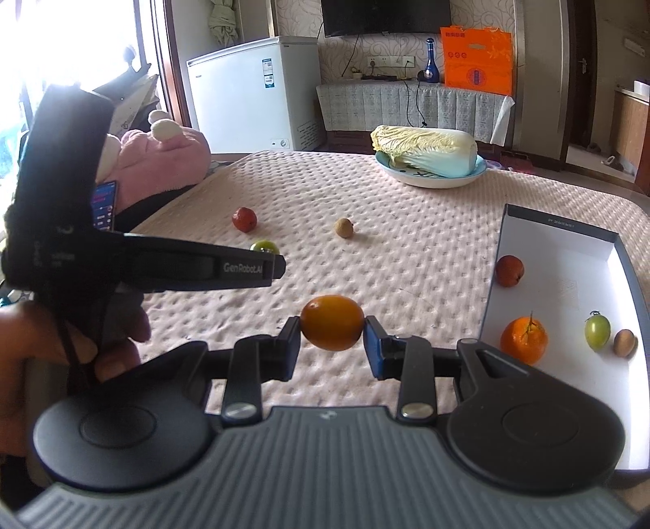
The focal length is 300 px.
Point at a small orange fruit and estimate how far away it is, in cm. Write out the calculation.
Position in the image: (332, 322)
Edge pixels: (332, 294), (332, 351)
Apparent span = 351 - 294 = 57 px
True span ≈ 2.6 cm
Depth = focal length * true span / apparent span = 300 * 2.6 / 57 = 13.7 cm
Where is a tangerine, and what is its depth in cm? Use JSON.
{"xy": [523, 340], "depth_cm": 18.0}
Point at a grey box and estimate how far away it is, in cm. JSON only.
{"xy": [569, 261], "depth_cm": 27.8}
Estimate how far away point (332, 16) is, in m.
1.679
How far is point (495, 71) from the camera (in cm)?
124.4
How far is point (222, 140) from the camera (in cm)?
200.4
